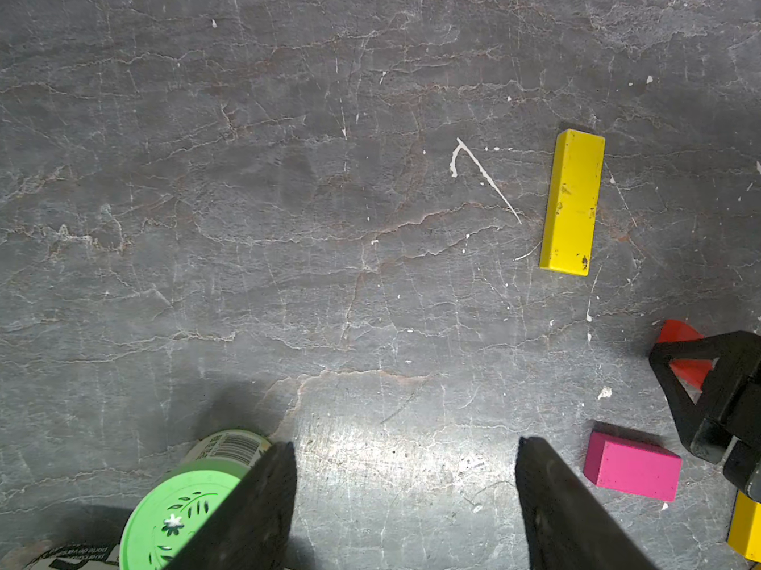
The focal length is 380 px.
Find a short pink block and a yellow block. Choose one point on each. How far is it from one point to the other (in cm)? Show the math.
Short pink block: pixel (633, 468), depth ≈ 25.2 cm
Yellow block: pixel (581, 148), depth ≈ 25.3 cm
Offset in the image plane ≈ 20.1 cm
Depth offset = 25.3 − 25.2 = 0.1 cm
Total distance = √(offset in the image plane² + depth offset²) = √(20.1² + 0.1²) = 20.1 cm
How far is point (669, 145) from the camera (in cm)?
28.0
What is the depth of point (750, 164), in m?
0.291
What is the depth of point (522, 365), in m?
0.257
